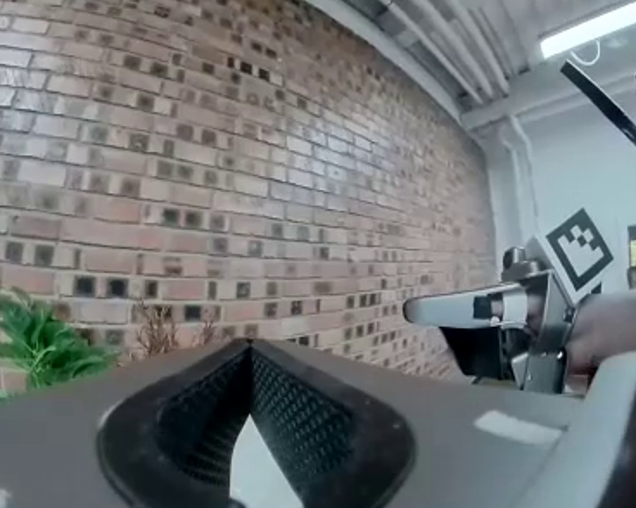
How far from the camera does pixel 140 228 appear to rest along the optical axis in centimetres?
51.1

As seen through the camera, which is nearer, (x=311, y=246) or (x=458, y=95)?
(x=311, y=246)

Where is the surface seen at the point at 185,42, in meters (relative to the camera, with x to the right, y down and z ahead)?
(-0.366, -0.647, 0.564)

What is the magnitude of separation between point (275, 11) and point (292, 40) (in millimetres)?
161

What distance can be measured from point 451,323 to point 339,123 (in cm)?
98.3

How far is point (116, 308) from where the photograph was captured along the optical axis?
0.474 meters

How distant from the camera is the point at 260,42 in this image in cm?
75.4

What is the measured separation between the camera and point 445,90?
206.8 cm

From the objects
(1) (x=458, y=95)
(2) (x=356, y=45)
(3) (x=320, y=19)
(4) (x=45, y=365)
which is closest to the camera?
(4) (x=45, y=365)

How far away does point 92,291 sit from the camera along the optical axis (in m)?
0.436

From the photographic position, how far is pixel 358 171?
1.078 m

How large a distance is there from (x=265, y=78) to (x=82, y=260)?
0.802 m

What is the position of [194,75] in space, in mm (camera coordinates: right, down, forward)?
(-335, -525, 590)

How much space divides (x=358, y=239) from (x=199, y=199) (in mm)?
650

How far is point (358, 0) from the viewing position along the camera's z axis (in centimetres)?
127.6

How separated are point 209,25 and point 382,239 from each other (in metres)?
1.079

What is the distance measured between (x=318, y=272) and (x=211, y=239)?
398 mm

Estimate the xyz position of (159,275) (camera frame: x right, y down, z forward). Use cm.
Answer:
(-37.1, 6.1, 54.6)

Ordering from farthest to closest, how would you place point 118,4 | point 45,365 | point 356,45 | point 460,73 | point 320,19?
point 460,73 > point 356,45 > point 320,19 > point 118,4 > point 45,365

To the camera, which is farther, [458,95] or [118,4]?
[458,95]

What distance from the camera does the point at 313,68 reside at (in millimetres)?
936

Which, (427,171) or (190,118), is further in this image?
(427,171)

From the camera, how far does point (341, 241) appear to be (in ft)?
3.240
